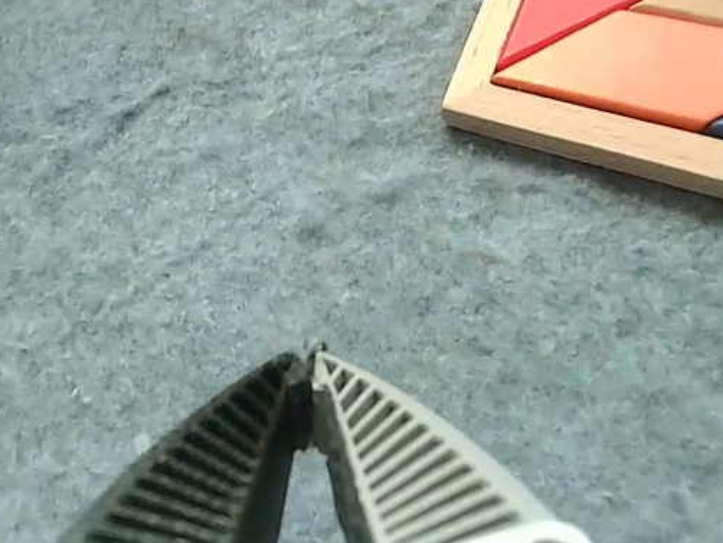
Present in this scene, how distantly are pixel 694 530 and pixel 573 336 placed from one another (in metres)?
0.045

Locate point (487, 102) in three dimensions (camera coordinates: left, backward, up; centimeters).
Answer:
(-3.1, -15.9, 4.1)

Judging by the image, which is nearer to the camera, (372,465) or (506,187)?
(372,465)

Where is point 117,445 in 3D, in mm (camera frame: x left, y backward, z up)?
(62, -164, -44)

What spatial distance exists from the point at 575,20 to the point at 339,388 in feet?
0.356

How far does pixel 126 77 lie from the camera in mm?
194

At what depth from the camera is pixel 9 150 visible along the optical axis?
0.196m

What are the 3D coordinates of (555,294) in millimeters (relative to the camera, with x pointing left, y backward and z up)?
(-45, -153, -5)

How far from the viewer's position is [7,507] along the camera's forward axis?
6.50 inches

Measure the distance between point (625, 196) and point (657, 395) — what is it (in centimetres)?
4.7

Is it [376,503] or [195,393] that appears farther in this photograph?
[195,393]

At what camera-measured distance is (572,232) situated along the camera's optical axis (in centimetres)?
15.6

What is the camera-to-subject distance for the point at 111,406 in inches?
6.57

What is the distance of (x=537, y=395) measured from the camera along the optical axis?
148 millimetres

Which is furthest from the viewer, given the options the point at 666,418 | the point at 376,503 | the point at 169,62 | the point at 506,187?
the point at 169,62

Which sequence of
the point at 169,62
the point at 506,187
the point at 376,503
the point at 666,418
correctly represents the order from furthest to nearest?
the point at 169,62
the point at 506,187
the point at 666,418
the point at 376,503

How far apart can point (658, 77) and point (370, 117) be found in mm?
70

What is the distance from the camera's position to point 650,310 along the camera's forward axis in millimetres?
149

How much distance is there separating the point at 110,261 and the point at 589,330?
126mm

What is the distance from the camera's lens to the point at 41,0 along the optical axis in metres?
0.208

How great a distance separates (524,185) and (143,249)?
0.103 m

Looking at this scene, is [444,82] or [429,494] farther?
[444,82]

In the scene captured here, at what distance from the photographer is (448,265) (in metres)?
0.160
